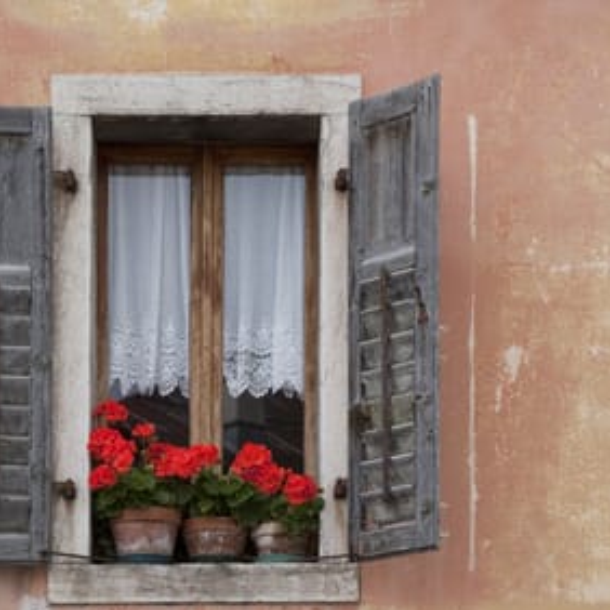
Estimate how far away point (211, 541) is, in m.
12.492
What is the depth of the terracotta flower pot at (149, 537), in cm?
1246.9
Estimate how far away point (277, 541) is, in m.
12.508
